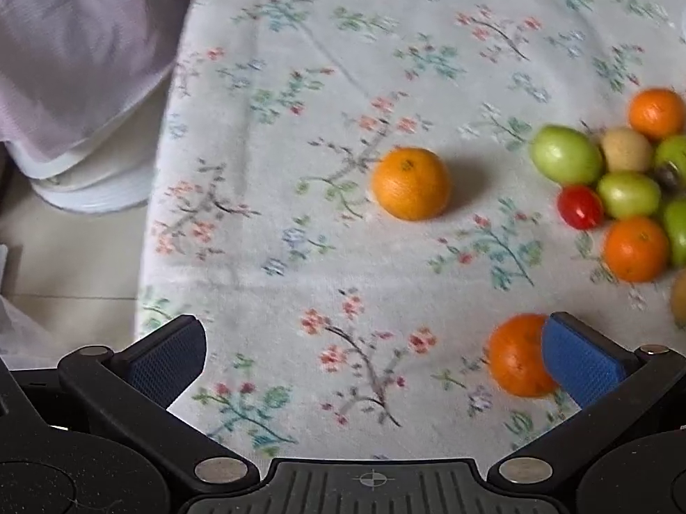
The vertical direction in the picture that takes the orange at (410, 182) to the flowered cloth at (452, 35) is up.
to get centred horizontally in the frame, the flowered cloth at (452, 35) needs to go left.
